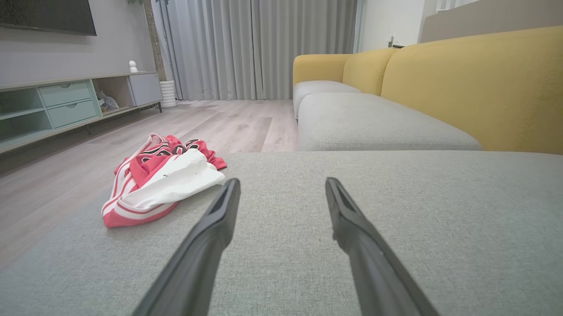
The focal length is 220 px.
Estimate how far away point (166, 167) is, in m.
0.30
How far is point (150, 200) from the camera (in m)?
0.26
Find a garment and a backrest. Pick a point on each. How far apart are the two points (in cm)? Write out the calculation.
Garment: at (169, 171), depth: about 29.0 cm
Backrest: at (481, 80), depth: about 73.0 cm
Gap in the image plane: about 92.1 cm
Depth gap = 73.0 - 29.0 = 44.0 cm
Straight-line distance = sqrt(gap in the image plane^2 + depth gap^2) = sqrt(92.1^2 + 44.0^2) = 102.1 cm
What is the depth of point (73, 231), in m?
0.26
